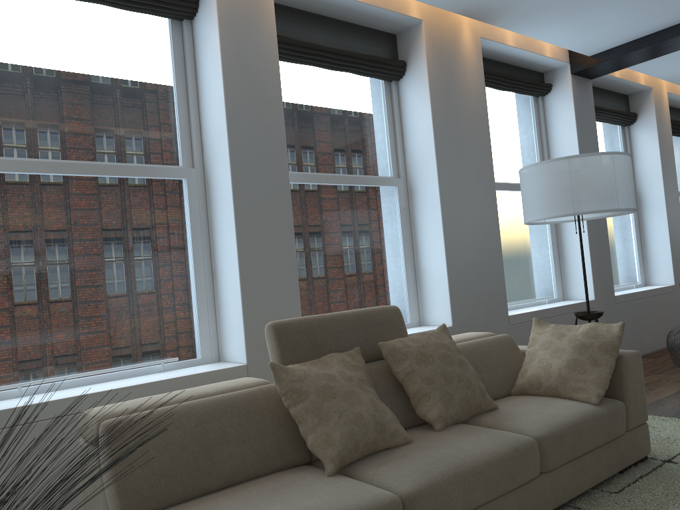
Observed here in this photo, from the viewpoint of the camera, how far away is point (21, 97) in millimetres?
3031

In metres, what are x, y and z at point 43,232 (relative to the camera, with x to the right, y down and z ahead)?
(-1.51, -0.11, 3.01)

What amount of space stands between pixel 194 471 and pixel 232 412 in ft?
0.89

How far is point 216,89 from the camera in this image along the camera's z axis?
3.42m

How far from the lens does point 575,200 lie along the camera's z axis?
11.8ft

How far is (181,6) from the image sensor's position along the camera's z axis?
349 cm

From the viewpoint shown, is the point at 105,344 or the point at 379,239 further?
the point at 379,239

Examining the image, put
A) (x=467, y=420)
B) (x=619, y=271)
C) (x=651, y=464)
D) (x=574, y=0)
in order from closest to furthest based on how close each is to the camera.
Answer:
(x=467, y=420), (x=651, y=464), (x=574, y=0), (x=619, y=271)

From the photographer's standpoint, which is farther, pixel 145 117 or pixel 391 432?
pixel 145 117

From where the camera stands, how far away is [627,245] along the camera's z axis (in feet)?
22.6

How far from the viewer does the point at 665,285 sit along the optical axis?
22.3ft

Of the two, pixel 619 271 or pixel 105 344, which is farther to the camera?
pixel 619 271

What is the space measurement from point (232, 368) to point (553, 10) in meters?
3.58

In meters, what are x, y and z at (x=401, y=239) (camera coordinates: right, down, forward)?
(0.48, -0.12, 4.60)

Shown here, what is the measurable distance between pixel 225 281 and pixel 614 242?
503cm

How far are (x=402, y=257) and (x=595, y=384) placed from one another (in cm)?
195

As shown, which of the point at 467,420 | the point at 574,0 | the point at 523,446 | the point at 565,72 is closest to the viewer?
the point at 523,446

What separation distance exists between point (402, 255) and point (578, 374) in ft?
6.14

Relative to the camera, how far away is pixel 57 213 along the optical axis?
10.0 feet

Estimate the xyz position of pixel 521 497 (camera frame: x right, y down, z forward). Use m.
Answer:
(0.73, 0.97, 2.36)

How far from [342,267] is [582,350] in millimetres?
1741

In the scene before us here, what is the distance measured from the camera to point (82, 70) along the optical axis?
323cm

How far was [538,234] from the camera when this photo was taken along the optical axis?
19.0ft
